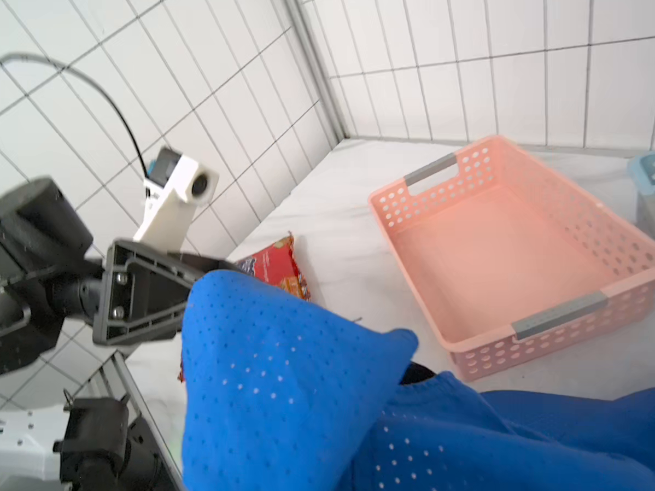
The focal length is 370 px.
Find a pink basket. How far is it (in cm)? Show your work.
Pixel: (529, 270)
Edge pixels: (476, 142), (576, 342)
Apparent size = √((576 − 476)² + (342 − 142)²) = 224 px
Physical size ≈ 29.3 cm
Distance = focal length × physical size / apparent size = 370 × 29.3 / 224 = 48.4 cm
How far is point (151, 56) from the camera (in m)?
0.660
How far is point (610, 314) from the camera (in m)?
0.357
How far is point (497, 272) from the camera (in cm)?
48.4
